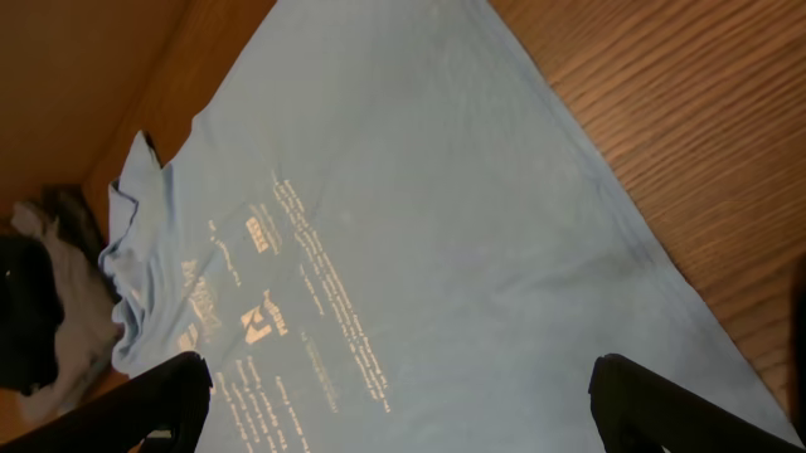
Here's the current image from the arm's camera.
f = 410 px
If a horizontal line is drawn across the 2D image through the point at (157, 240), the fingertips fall below it.
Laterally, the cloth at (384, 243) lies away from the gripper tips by 0.6 in to the left.
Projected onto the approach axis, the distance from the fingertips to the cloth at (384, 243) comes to 9.9 in.
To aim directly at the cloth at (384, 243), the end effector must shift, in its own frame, down.
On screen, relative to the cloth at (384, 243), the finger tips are lower.
